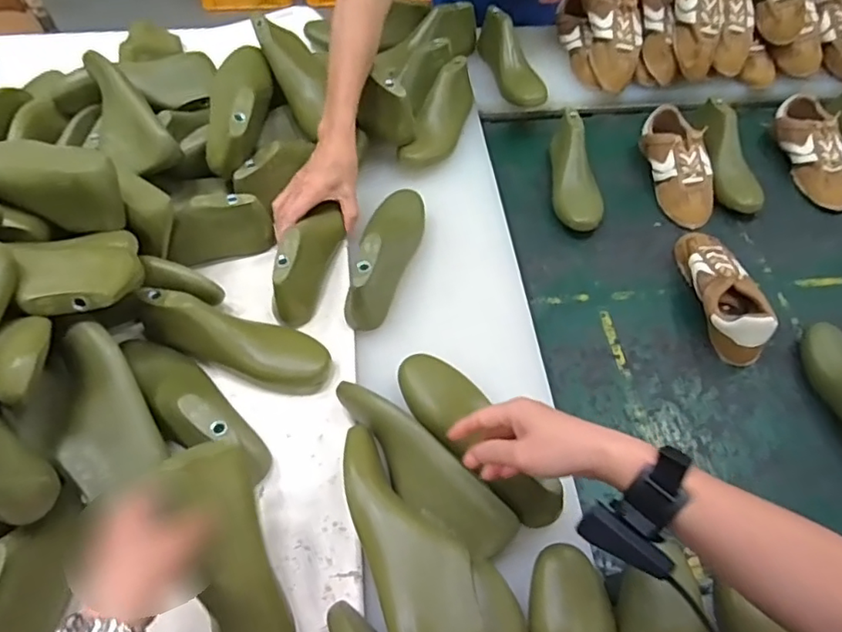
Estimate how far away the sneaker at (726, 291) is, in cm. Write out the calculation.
Edges: (692, 231), (751, 365)
Physical size across the line of sight ≈ 20.2 cm
Size in the image = √((751 − 692)² + (365 − 231)²) = 146 px
Focal length ≈ 570 px
Depth = focal length × physical size / size in the image = 570 × 20.2 / 146 = 78.9 cm
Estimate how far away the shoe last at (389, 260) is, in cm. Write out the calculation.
Edges: (415, 191), (352, 329)
Physical size across the line of sight ≈ 19.6 cm
Size in the image = √((415 − 352)² + (329 − 191)²) = 152 px
Depth = focal length × physical size / size in the image = 570 × 19.6 / 152 = 73.5 cm
